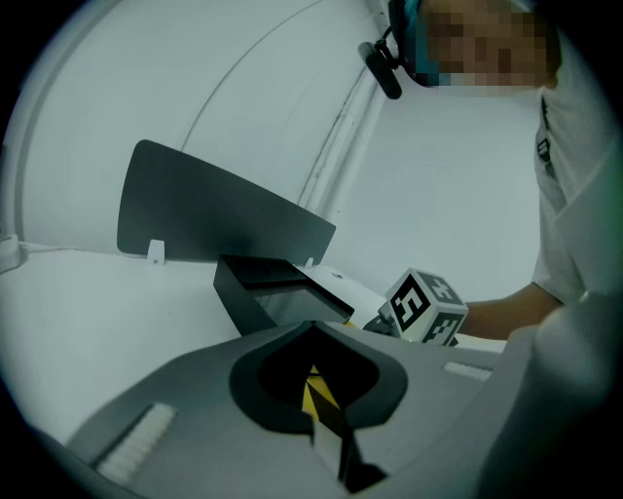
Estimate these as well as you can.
When the black box located at column 264, row 293 and the dark panel located at column 215, row 215 are compared by camera distance, the farther is the dark panel.
The distance from the camera to the spot at column 405, row 190 is 30 inches.
The z-distance from the camera to the spot at column 262, row 170 is 19 inches.
The distance from the black box located at column 264, row 293 to the dark panel located at column 215, row 215 is 9 inches.
